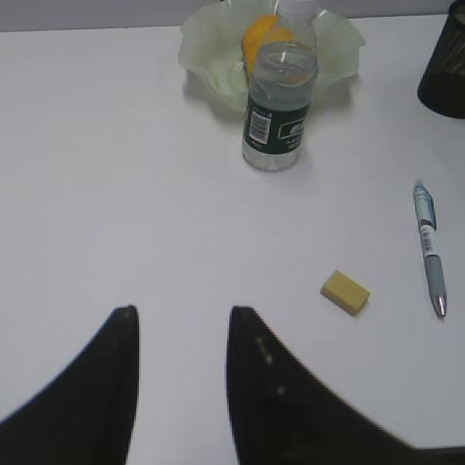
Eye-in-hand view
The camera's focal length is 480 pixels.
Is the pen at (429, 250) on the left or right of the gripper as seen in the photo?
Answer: Right.
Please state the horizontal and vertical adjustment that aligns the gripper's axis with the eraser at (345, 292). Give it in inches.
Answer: 5.3 in right / 4.8 in down.
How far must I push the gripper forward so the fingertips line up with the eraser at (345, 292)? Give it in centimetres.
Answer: 23.9 cm.
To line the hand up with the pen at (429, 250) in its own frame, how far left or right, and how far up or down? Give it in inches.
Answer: 8.4 in right / 4.0 in down.
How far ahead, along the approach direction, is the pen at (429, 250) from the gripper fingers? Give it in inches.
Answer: 10.9 in.
